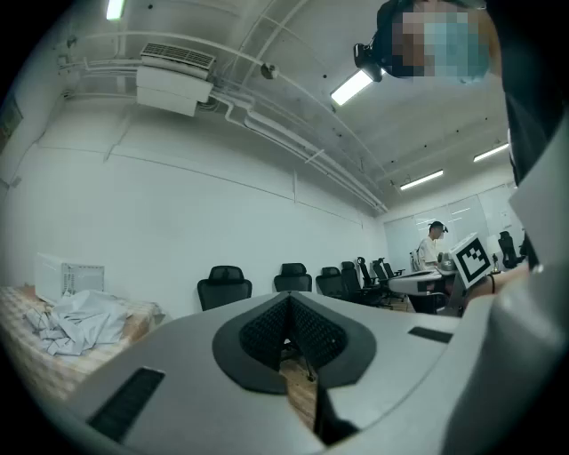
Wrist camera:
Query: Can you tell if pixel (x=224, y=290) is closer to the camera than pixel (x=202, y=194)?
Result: Yes.
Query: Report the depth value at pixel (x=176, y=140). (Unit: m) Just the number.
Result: 1.23
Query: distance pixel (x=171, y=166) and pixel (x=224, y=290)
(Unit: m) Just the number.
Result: 1.46
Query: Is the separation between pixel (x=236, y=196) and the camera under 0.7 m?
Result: No.
